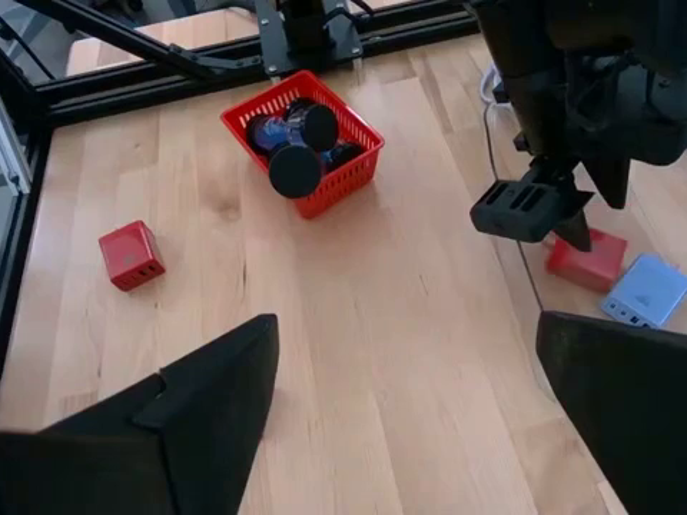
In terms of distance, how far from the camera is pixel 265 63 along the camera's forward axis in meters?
0.591

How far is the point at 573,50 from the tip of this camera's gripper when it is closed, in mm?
220

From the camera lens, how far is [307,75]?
0.519 m

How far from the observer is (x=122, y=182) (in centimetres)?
54.9

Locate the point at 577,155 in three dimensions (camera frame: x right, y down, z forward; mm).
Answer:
(157, -68, 301)

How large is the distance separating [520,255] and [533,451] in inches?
6.81

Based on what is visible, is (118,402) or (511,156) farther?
(511,156)

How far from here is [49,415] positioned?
1.356 ft

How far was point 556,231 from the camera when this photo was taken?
0.346m

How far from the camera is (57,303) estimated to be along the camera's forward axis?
473 millimetres

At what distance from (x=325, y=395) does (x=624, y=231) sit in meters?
0.316

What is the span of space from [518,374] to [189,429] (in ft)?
1.164

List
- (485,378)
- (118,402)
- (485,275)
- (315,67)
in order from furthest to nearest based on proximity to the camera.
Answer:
(315,67), (485,275), (485,378), (118,402)

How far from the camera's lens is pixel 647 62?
0.206 metres

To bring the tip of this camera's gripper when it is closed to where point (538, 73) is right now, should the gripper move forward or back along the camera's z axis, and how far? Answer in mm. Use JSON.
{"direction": "forward", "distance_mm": 164}

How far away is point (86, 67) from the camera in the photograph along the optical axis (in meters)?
0.675

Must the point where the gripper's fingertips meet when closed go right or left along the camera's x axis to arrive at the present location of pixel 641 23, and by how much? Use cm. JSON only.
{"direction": "right", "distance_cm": 11.3}

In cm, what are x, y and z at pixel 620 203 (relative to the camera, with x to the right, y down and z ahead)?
(22.4, -4.3, 36.2)

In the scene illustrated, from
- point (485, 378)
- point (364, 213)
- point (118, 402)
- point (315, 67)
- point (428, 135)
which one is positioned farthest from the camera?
point (315, 67)

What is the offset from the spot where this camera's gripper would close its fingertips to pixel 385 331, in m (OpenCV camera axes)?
(0.021, 0.046, 0.300)

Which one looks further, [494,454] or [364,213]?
[364,213]

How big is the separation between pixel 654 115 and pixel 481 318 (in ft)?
0.686

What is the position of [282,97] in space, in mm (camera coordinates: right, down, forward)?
(-68, -179, 526)

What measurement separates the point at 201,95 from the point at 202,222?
0.209 m

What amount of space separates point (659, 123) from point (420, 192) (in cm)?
25.0

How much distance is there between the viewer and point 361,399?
1.248ft

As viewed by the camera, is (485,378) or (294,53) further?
(294,53)
